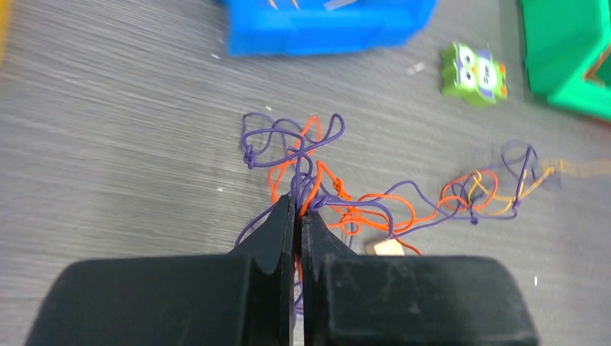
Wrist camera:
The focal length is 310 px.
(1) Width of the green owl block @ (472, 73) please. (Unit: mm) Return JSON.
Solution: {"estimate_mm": 70}
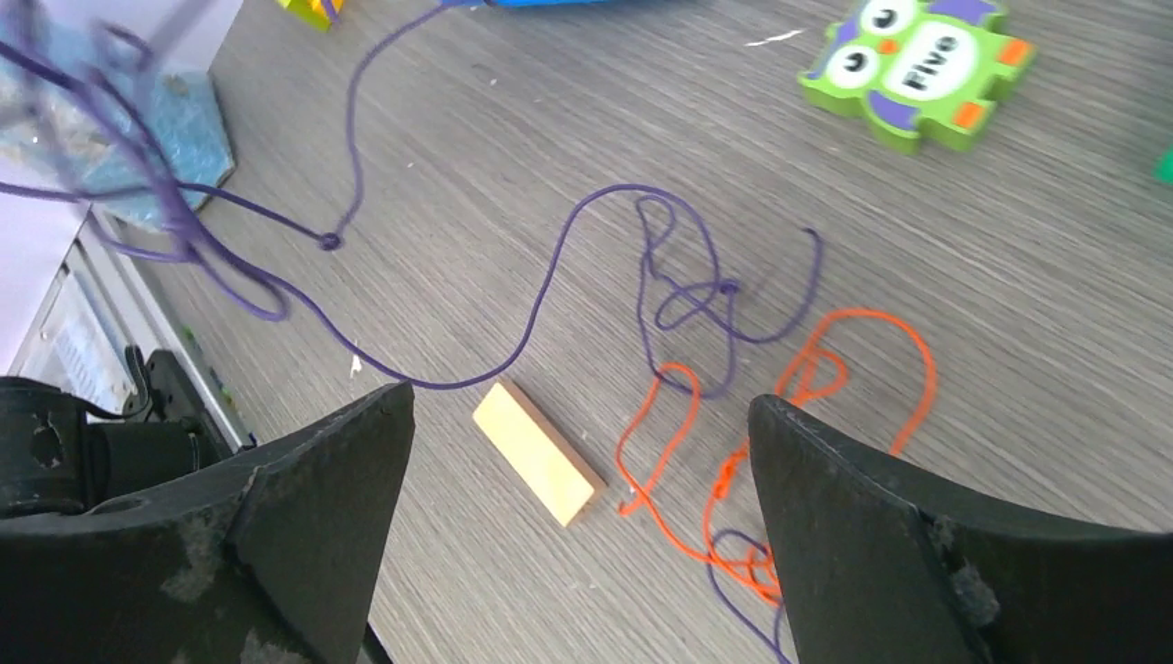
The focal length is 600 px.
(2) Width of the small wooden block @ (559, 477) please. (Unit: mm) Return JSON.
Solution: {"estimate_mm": 27}
